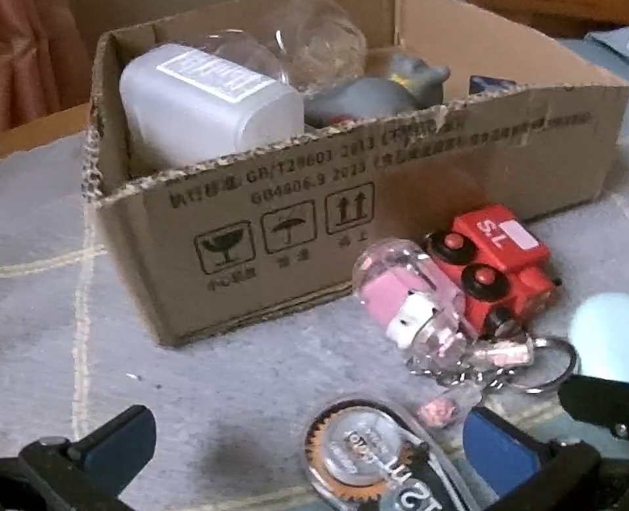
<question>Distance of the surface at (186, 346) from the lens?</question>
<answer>19.3 centimeters</answer>
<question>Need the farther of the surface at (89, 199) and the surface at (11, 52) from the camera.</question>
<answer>The surface at (11, 52)</answer>
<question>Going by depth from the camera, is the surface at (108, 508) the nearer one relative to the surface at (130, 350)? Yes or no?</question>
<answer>Yes</answer>
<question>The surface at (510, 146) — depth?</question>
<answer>19.3 centimeters</answer>
